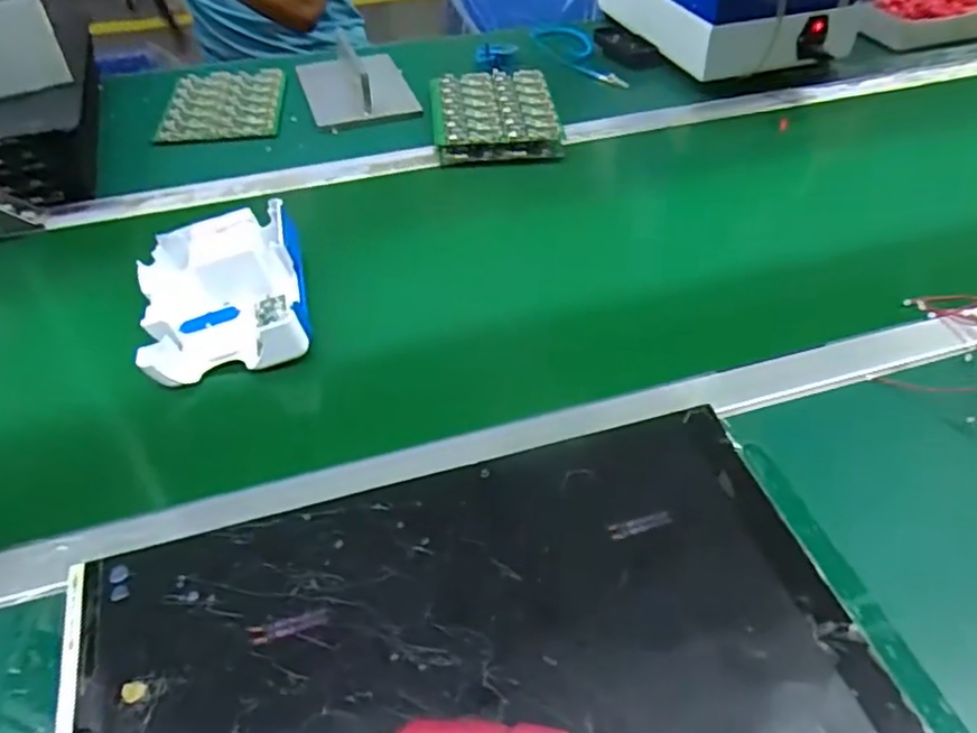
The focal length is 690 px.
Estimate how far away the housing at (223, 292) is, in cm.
63.8
